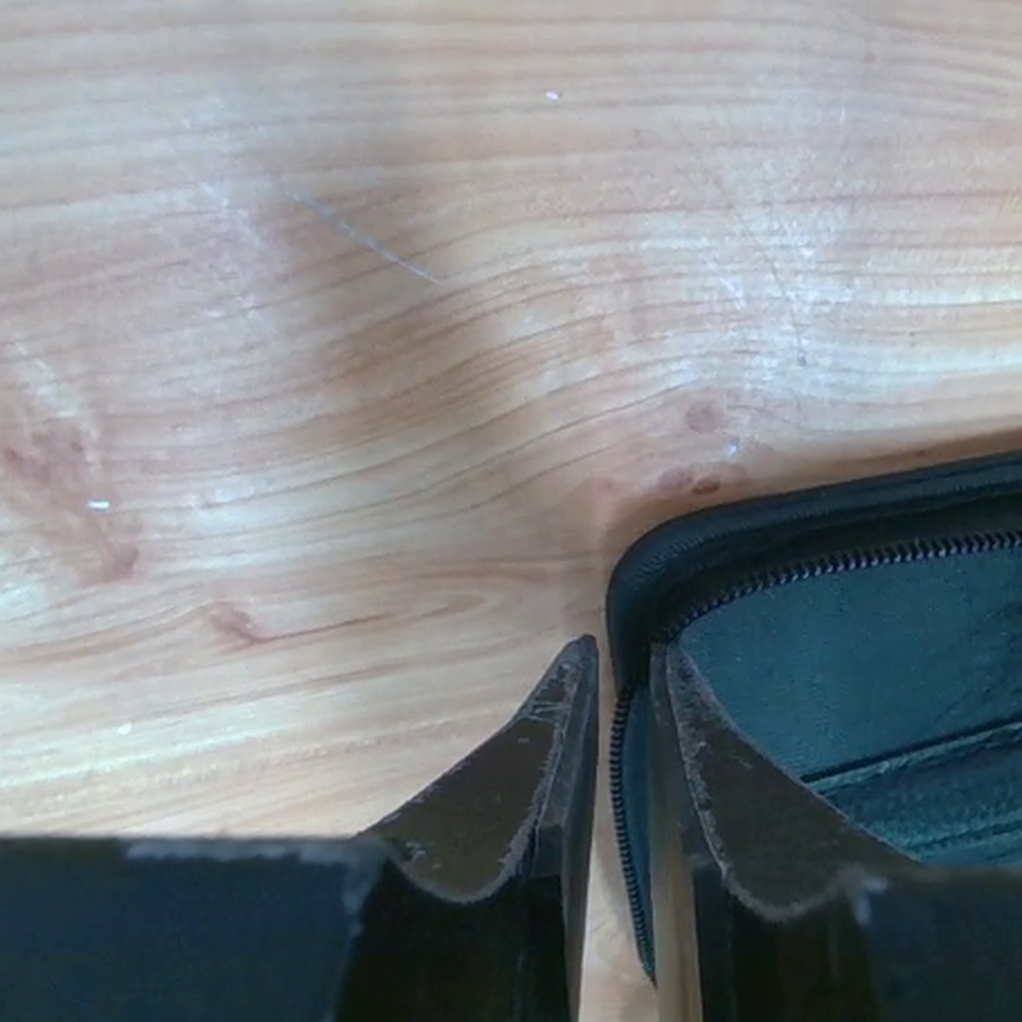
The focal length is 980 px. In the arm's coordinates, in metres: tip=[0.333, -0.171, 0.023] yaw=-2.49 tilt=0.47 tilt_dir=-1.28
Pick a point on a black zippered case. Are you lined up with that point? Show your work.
Black zippered case: pixel (969, 629)
Where the gripper would land: (609, 621)
Error right in the image ~ 0.062 m
Error up in the image ~ -0.005 m
Image right, in the arm's axes = (cos(yaw), sin(yaw)) = (cos(-2.49), sin(-2.49)) = (-0.795, -0.606)
Image up, in the arm's axes = (-sin(yaw), cos(yaw)) = (0.606, -0.795)
Move = error right * image right + error up * image up = 0.062 * (-0.795, -0.606) + (-0.005) * (0.606, -0.795) = (-0.052, -0.034) m
Target = tip + move = (0.333, -0.171) + (-0.052, -0.034) = (0.281, -0.205) m
Length of the move = sqrt((-0.052)**2 + (-0.034)**2) = 0.062 m
Lined up (within 0.02 m)? 0.062 >= 0.02, so no
